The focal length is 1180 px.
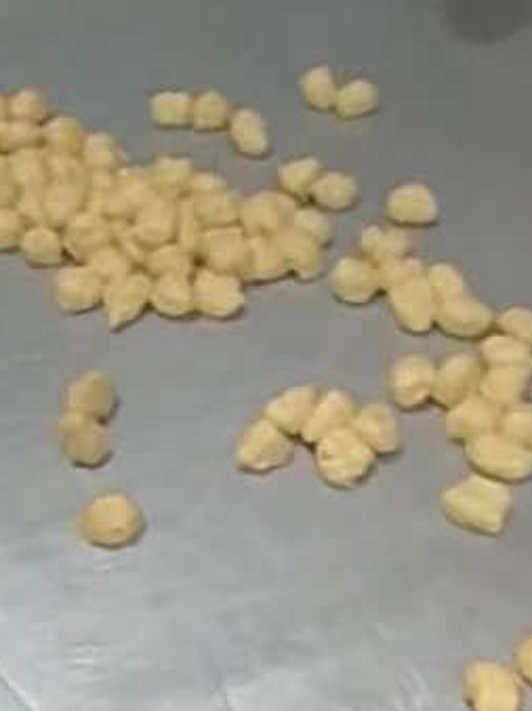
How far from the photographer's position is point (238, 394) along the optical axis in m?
0.764

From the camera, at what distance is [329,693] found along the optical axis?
0.599m

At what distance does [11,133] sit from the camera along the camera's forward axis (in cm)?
92.3

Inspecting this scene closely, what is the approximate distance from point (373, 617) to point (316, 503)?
0.085 metres

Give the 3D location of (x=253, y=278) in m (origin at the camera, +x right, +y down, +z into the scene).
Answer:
(-0.009, -0.052, 0.822)

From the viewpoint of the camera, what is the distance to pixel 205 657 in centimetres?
61.4

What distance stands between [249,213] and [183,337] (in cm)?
10.9

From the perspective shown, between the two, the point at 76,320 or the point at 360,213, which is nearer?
the point at 76,320

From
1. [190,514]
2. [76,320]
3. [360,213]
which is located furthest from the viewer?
[360,213]

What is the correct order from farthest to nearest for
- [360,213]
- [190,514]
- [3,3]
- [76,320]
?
[3,3] → [360,213] → [76,320] → [190,514]

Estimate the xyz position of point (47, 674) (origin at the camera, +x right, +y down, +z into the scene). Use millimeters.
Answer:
(-116, 169, 608)

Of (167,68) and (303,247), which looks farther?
(167,68)

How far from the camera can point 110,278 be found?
0.808 metres

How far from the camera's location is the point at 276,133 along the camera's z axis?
95.3 cm

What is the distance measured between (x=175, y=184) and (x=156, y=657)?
0.372m

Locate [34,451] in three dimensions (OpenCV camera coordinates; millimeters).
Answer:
(-139, 58, 705)

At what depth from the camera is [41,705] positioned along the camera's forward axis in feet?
1.951

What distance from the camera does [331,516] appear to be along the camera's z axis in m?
0.680

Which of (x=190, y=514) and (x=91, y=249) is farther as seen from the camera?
(x=91, y=249)

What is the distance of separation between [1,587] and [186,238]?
29.0cm

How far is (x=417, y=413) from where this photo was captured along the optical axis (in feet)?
2.412

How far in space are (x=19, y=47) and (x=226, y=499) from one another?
22.40 inches

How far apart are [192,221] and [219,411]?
0.150 metres
